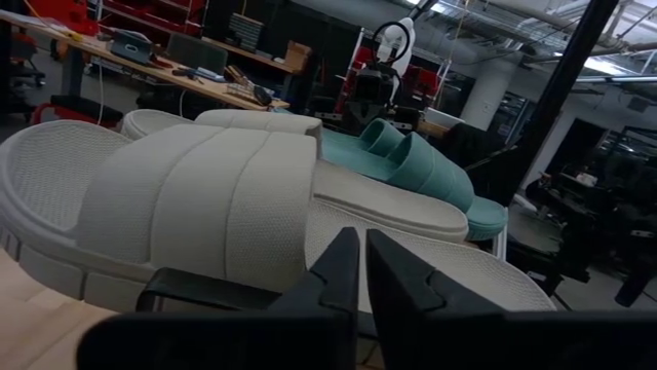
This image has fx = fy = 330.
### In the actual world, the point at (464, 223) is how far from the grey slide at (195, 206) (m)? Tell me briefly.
My estimate is 0.20 meters.

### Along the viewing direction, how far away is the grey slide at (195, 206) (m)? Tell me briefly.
Roughly 0.11 meters from the viewpoint.

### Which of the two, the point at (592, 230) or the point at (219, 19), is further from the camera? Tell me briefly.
The point at (219, 19) is deeper.

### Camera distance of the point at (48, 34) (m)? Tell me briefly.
2.32 meters from the camera.

